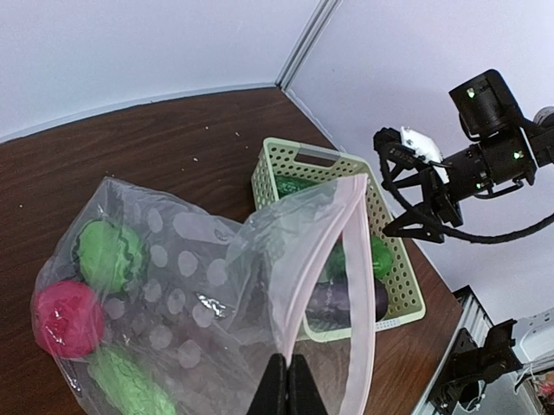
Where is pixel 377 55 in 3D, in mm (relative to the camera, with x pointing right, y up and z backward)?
(203, 349, -546)

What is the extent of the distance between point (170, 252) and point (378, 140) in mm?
256

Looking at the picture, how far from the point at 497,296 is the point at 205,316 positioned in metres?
0.646

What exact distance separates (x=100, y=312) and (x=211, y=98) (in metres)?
0.466

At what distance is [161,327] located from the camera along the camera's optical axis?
0.266 meters

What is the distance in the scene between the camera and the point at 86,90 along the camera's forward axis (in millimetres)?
382

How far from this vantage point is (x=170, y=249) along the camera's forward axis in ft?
0.977

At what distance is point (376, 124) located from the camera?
616 millimetres

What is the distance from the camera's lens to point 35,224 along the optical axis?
277 mm

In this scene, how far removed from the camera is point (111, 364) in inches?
8.77

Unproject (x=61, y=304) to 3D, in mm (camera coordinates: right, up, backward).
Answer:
(-198, -79, -199)

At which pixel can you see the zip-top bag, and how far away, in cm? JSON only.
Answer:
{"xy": [173, 285], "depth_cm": 28.4}

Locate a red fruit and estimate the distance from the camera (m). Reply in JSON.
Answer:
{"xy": [67, 318], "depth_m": 0.198}

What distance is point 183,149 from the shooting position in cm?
45.1

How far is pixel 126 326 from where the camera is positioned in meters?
0.255

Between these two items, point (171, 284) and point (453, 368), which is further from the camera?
point (453, 368)

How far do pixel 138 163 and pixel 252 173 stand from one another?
7.38 inches

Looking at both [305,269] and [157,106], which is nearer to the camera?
[305,269]

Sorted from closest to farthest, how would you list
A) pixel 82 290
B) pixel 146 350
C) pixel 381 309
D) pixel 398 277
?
1. pixel 82 290
2. pixel 146 350
3. pixel 381 309
4. pixel 398 277
